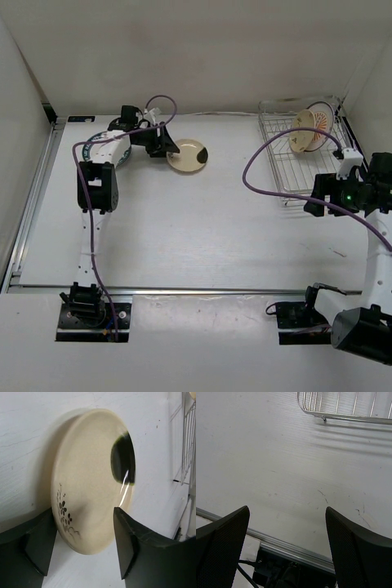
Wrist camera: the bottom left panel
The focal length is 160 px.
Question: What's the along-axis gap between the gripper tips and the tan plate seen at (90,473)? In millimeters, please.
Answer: 41 millimeters

